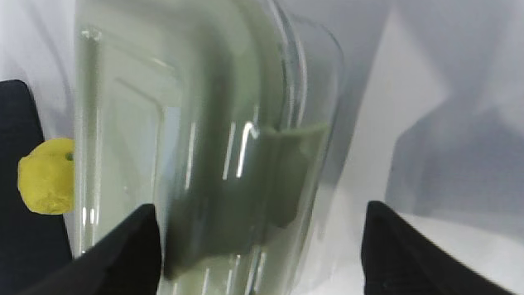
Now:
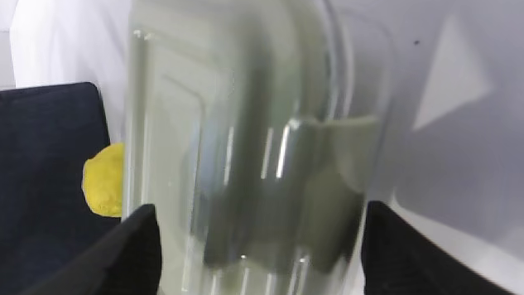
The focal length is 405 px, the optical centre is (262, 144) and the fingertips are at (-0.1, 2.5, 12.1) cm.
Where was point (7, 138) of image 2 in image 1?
out of view
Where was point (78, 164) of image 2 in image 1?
[11, 164]
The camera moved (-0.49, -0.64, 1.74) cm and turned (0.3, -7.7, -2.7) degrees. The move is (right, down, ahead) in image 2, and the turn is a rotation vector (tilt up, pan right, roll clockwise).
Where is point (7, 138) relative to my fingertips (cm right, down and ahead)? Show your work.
In image 1: out of view, so can't triangulate
Depth ≈ 30.7 cm
Right of the camera ≈ -19.1 cm
Down from the camera ≈ -0.5 cm
From the fingertips = (right, down, depth) - fingertips = (-19.1, -0.5, 30.7) - (-0.1, 2.5, 12.1) = (-19.0, -3.0, 18.6) cm
Between the fingers? no
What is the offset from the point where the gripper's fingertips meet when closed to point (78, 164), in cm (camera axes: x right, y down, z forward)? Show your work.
In image 1: (11, 164)
Lens distortion: small
Corrected for the turn = (11, 164) rotated by (-0.3, 7.7, 2.7) degrees = (80, 155)
Parallax in y = 155 - 164 = -9 px, too small to triangulate
Depth ≈ 33.9 cm
Right of the camera = (x - centre x) · depth / focal length = (78 - 262) · 33.9 / 405 = -15.4 cm
Down from the camera = (y - centre y) · depth / focal length = (164 - 144) · 33.9 / 405 = 1.7 cm
From the fingertips = (right, down, depth) - fingertips = (-15.4, 1.7, 33.9) - (-0.1, 2.5, 12.1) = (-15.3, -0.8, 21.8) cm
Between the fingers? no
